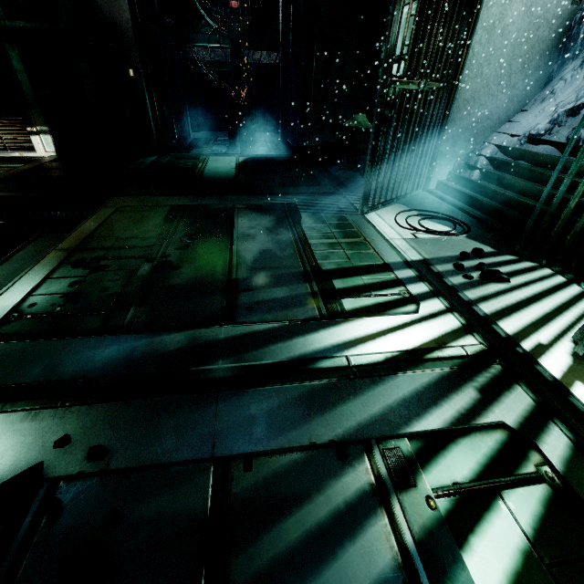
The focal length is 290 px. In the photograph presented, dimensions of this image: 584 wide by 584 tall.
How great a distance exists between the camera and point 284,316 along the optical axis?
7.10ft

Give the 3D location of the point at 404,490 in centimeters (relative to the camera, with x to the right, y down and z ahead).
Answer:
(48, 84, 124)

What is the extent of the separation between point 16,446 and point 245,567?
1181 millimetres

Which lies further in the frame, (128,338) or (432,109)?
(432,109)

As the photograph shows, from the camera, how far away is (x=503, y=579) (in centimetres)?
102

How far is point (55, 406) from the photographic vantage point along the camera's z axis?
4.98ft

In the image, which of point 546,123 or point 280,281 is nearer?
point 280,281

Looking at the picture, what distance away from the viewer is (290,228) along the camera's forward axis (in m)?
3.54

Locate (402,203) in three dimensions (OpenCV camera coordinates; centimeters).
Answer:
(172, -138, 454)

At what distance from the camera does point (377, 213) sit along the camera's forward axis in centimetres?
412

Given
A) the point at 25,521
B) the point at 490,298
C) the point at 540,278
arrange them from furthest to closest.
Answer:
the point at 540,278 > the point at 490,298 > the point at 25,521

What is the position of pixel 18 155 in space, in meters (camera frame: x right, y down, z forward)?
(-6.36, -3.18, 6.80)

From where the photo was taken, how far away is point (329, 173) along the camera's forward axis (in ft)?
19.7

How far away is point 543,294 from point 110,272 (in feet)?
12.5

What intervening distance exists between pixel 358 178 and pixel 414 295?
4000mm

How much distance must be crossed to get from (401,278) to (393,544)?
79.2 inches

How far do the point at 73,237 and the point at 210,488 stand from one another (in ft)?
10.3

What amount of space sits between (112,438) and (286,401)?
33.7 inches

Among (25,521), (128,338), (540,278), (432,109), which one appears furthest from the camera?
(432,109)

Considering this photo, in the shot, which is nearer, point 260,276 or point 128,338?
point 128,338

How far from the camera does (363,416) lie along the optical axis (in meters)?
1.53

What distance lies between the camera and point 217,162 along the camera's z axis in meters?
6.49

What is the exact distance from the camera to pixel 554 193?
340cm
